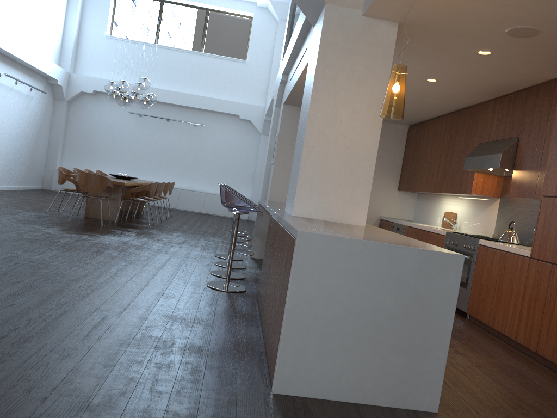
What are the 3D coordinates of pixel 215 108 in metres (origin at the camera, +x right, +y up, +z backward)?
(-1.83, 2.91, -13.97)

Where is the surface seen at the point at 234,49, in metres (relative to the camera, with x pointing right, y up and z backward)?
(-1.34, 4.80, -14.55)

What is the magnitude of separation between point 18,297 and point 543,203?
4.20 metres

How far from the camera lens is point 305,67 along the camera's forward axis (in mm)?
5625

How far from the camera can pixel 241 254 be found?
7138 millimetres

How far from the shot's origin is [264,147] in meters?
14.1

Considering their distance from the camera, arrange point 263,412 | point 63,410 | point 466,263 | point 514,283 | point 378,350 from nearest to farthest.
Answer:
point 63,410
point 263,412
point 378,350
point 514,283
point 466,263

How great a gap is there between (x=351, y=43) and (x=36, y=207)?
7479 millimetres

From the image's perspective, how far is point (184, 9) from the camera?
14.4 metres

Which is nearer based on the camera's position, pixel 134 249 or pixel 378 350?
pixel 378 350

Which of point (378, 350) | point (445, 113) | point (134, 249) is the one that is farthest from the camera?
point (445, 113)

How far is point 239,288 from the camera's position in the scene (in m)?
4.81

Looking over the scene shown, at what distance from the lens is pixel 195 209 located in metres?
13.9

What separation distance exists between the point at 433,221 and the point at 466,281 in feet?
8.68

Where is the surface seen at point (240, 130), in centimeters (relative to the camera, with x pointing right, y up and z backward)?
(-114, 234, -1436)

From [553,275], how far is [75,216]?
7.55m

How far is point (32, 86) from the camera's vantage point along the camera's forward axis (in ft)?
37.8

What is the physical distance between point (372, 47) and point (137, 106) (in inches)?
451

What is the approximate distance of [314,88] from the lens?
3802mm

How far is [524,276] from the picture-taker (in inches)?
165

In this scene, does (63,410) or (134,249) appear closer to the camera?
(63,410)

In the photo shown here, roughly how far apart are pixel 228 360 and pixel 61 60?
13.2 metres
